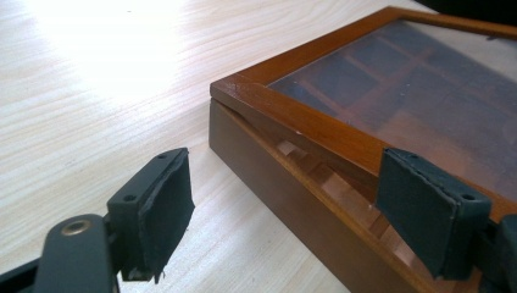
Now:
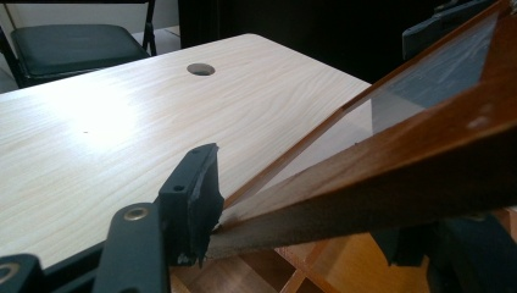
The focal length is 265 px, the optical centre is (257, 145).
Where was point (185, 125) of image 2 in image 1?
[225, 17]
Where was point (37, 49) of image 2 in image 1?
out of view
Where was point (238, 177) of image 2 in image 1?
hidden
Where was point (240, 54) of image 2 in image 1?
out of view
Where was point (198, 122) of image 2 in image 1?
[237, 16]
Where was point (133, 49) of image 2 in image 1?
out of view
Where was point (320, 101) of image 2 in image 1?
[363, 14]
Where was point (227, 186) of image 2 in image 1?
hidden
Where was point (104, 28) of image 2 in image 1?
out of view
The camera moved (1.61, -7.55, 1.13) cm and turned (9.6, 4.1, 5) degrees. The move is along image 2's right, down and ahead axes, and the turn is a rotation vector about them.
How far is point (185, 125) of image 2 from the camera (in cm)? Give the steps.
Same point in image 1: (225, 17)
Lens distortion: small
Corrected for the turn = (225, 17) rotated by (-9.6, -4.1, -5) degrees = (199, 71)
Shift in y = 71 - 125 = -54 px
Pixels from centre = 71 - 145 = -74 px
Depth = (focal length * move down - pixels from centre * move ahead) / shift = (265 * (-7.55) - (-74) * 1.13) / (-54) = (-2000.75 - (-83.62)) / (-54) = -1917.13 / (-54) = 35.5 cm
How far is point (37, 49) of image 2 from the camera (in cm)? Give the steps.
Same point in image 1: out of view, so can't triangulate
Depth by eye ~ 89.0 cm
